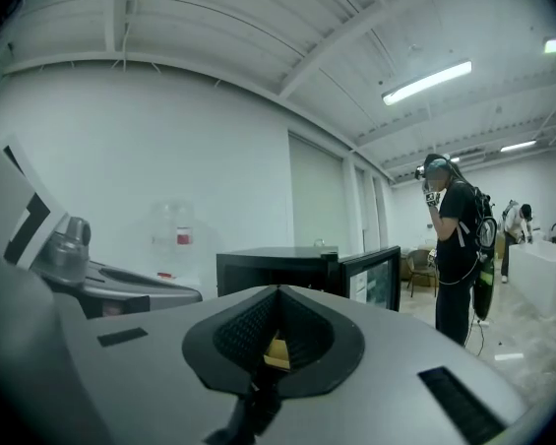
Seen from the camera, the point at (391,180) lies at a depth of 12.0 ft.
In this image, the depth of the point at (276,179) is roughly 5.1 ft.
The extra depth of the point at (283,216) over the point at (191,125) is 1.7 ft.
